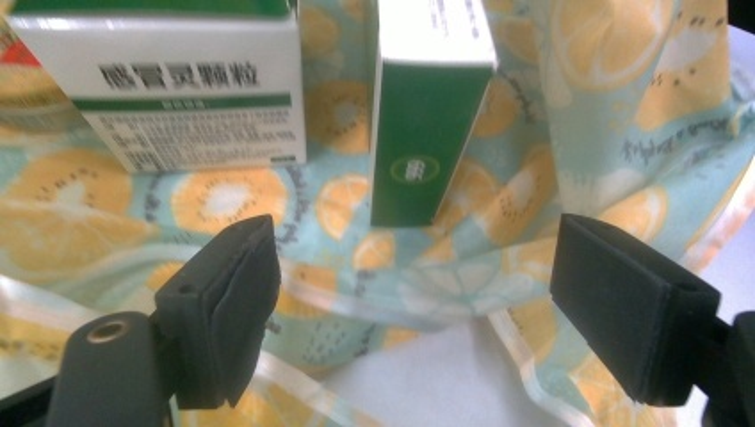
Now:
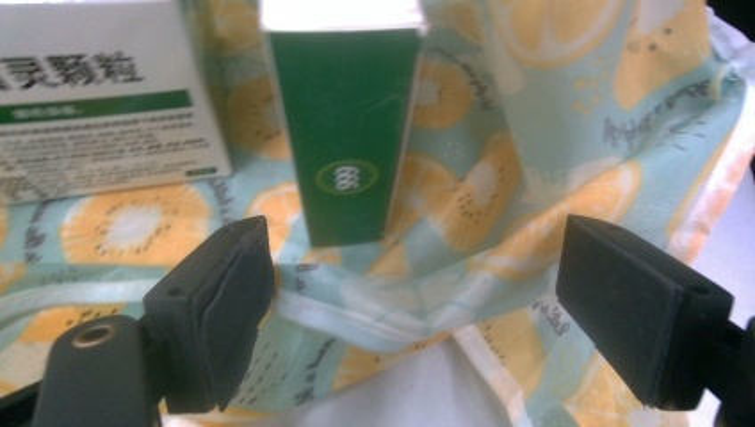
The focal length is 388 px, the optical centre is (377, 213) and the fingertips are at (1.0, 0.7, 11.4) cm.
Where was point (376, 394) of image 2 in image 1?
[416, 352]
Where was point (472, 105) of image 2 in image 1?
[517, 118]
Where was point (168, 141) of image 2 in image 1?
[263, 132]
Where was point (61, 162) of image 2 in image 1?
[181, 143]
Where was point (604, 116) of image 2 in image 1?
[627, 134]
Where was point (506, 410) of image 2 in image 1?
[519, 371]
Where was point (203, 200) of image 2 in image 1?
[282, 183]
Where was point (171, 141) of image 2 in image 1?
[266, 132]
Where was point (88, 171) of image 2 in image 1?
[197, 151]
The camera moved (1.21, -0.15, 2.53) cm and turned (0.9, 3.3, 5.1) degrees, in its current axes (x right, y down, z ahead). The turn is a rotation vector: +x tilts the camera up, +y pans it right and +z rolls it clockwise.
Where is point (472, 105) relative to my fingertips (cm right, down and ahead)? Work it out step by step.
In image 1: (517, 118)
Lens distortion: small
Corrected for the turn = (517, 118) rotated by (-0.9, -3.3, -5.1) degrees = (483, 115)
Parallax in x = 483 - 472 = 11 px
Pixels from centre = 483 - 377 = 106 px
Depth = (focal length * move right - pixels from centre * move ahead) / parallax = (388 * 1.21 - 106 * 2.53) / 11 = (469.48 - 268.18) / 11 = 201.3 / 11 = 18.3 cm
Right of the camera = (x - centre x) * depth / focal length = (472 - 377) * 18.3 / 388 = 4.5 cm
Down from the camera = (y - centre y) * depth / focal length = (105 - 213) * 18.3 / 388 = -5.1 cm
From the fingertips = (right, down, depth) - fingertips = (4.5, -5.1, 18.3) - (1.0, 0.7, 11.4) = (3.5, -5.8, 6.9) cm
Would closing now pinch that exact spot? no
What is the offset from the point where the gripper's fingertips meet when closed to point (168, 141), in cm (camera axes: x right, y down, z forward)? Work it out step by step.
In image 1: (263, 132)
Lens distortion: small
Corrected for the turn = (263, 132) rotated by (-0.9, -3.3, -5.1) degrees = (232, 148)
Parallax in x = 232 - 168 = 64 px
Pixels from centre = 232 - 377 = -145 px
Depth = (focal length * move right - pixels from centre * move ahead) / parallax = (388 * 1.21 - (-145) * 2.53) / 64 = (469.48 - (-366.85)) / 64 = 836.33 / 64 = 13.1 cm
Right of the camera = (x - centre x) * depth / focal length = (168 - 377) * 13.1 / 388 = -7.1 cm
Down from the camera = (y - centre y) * depth / focal length = (141 - 213) * 13.1 / 388 = -2.4 cm
From the fingertips = (right, down, depth) - fingertips = (-7.1, -2.4, 13.1) - (1.0, 0.7, 11.4) = (-8.1, -3.1, 1.7) cm
Would closing now pinch that exact spot? no
